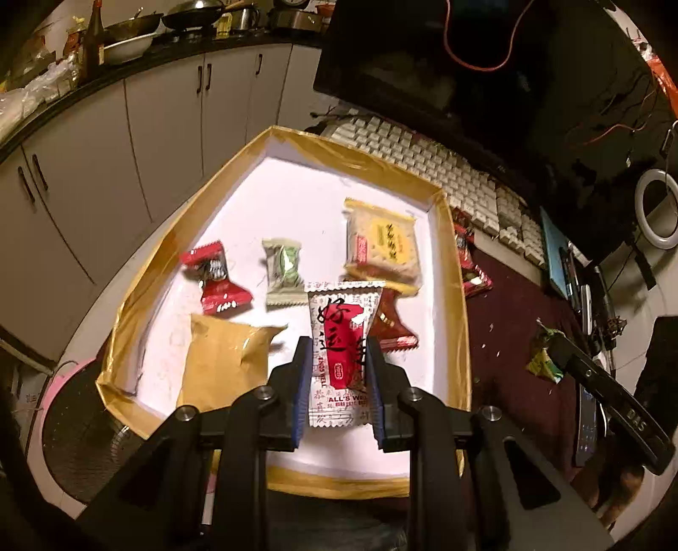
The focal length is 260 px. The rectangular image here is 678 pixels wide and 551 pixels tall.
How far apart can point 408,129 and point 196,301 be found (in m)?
0.396

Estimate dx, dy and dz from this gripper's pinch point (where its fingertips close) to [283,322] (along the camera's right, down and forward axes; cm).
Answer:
(-3.8, -0.4, 5.4)

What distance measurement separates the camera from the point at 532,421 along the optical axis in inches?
7.67

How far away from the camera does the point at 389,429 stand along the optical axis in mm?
69

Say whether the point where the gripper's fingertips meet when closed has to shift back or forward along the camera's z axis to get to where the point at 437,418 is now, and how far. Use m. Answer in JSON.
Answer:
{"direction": "back", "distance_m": 0.064}

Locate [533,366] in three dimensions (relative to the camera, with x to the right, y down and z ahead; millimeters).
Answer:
(142, 62, 142)

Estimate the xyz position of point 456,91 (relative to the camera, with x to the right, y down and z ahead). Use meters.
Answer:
(0.181, -0.286, 0.289)

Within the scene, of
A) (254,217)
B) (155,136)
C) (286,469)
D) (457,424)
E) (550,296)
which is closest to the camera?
(457,424)

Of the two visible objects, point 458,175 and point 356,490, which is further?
point 458,175

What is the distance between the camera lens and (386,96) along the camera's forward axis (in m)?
0.337

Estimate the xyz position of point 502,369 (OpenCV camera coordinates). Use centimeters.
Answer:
(17.3, 9.3, 22.2)

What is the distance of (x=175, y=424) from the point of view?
2.39 inches

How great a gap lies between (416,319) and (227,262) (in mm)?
167

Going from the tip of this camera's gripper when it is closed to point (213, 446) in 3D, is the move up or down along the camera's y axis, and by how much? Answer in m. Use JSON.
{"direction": "down", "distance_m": 0.018}

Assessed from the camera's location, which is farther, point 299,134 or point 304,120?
point 304,120

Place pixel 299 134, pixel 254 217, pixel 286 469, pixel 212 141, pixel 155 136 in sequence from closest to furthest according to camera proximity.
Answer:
pixel 286 469 < pixel 254 217 < pixel 299 134 < pixel 155 136 < pixel 212 141

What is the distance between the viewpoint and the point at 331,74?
1.077 ft

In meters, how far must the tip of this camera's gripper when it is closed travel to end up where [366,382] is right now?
0.025

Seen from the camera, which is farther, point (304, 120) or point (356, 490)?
point (304, 120)

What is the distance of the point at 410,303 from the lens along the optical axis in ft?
0.749

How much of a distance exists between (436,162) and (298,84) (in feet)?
4.644

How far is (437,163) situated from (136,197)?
1.011 m

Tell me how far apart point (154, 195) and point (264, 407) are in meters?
1.131

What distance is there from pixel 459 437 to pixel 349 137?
35.5 cm

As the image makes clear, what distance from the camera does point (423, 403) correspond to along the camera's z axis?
0.244 ft

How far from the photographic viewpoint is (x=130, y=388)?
0.378ft

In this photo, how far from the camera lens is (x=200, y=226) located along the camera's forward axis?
19.5 centimetres
